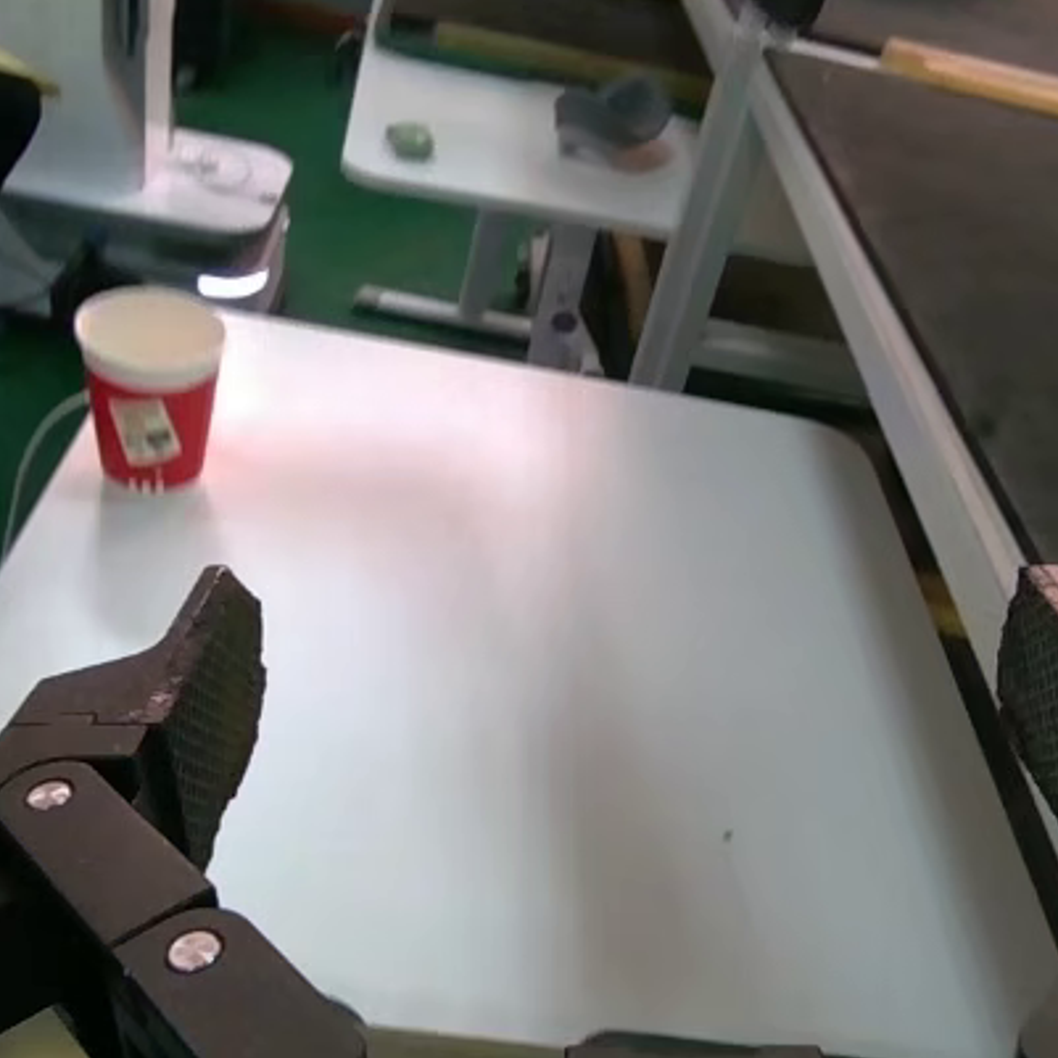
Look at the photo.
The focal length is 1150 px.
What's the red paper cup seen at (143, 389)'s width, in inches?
about 2.8 inches
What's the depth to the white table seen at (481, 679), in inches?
about 25.7 inches
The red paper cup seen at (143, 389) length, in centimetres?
about 12.0 centimetres
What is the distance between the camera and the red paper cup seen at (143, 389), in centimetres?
about 65.1 centimetres
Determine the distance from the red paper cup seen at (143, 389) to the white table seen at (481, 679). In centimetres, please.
about 25.2 centimetres
